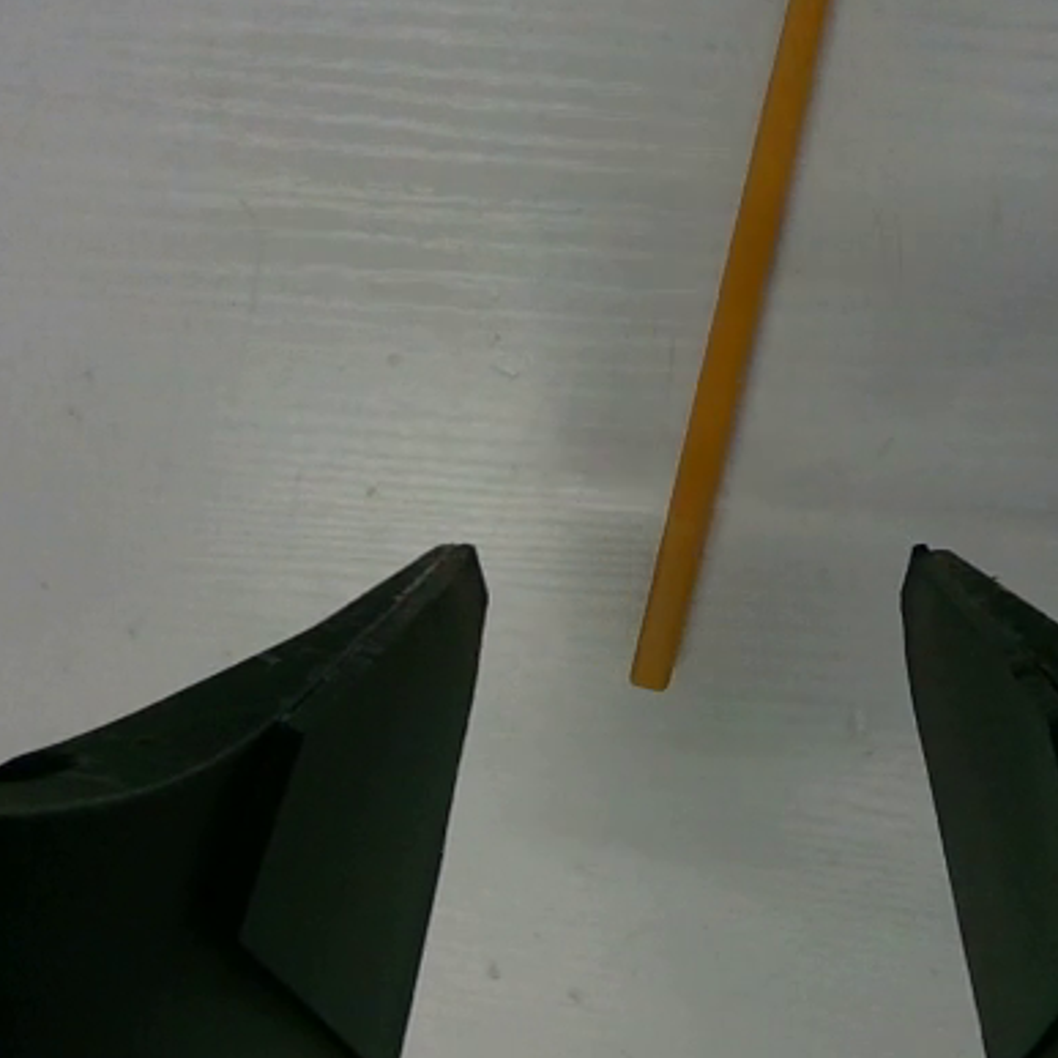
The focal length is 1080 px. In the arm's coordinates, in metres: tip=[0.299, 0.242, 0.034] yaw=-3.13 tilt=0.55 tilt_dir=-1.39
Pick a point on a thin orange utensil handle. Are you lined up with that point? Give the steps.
Thin orange utensil handle: pixel (717, 397)
Spot straight below the gripper: (707, 500)
Error right in the image ≈ 0.001 m
Error up in the image ≈ 0.017 m
Image right, in the arm's axes = (cos(yaw), sin(yaw)) = (cos(-3.13), sin(-3.13)) = (-1.000, -0.012)
Image up, in the arm's axes = (-sin(yaw), cos(yaw)) = (0.012, -1.000)
Move = error right · image right + error up · image up = 0.001 · (-1.000, -0.012) + 0.017 · (0.012, -1.000) = (-0.001, -0.017) m
Target = tip + move = (0.299, 0.242) + (-0.001, -0.017) = (0.298, 0.225) m
Length of the move = √((-0.001)² + (-0.017)²) = 0.017 m
Lined up (within 0.02 m)? 0.017 < 0.02, so yes
